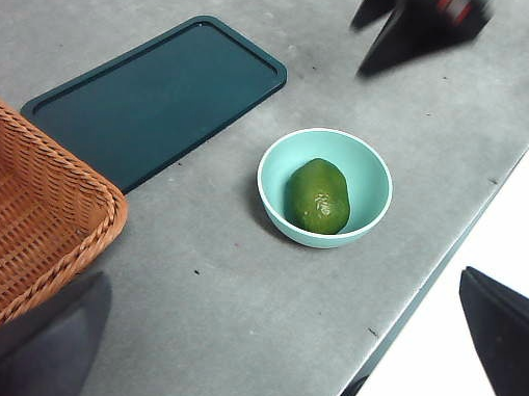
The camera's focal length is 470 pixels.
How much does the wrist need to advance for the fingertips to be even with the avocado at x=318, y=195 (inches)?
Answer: 11.0 inches.
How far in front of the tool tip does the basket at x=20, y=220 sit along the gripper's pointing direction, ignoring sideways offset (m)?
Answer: 0.273 metres.
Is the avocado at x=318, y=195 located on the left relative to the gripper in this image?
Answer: No.
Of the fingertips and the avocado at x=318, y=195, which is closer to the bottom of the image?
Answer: The fingertips.
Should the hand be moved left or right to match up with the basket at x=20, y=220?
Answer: Left.
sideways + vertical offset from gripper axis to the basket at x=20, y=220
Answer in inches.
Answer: Left by 9.4 inches, then down by 4.7 inches.
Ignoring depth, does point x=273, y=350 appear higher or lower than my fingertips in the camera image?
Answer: Lower.
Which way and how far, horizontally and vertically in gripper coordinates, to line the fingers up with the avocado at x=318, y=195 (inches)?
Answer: Right by 1.0 inches, then down by 3.9 inches.
